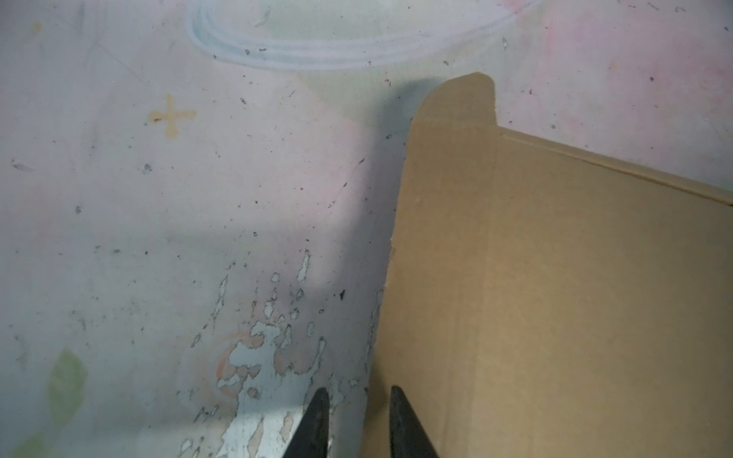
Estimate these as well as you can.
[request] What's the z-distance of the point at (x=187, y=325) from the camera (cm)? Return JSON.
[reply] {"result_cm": 13.3}
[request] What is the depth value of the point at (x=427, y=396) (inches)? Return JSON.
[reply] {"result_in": 4.0}
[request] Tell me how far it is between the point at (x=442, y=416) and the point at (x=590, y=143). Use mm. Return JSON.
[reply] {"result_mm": 198}
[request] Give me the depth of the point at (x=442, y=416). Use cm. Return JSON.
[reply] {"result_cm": 10.1}
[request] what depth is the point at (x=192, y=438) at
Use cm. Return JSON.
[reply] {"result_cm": 12.7}
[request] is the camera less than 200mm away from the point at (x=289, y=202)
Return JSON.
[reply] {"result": true}
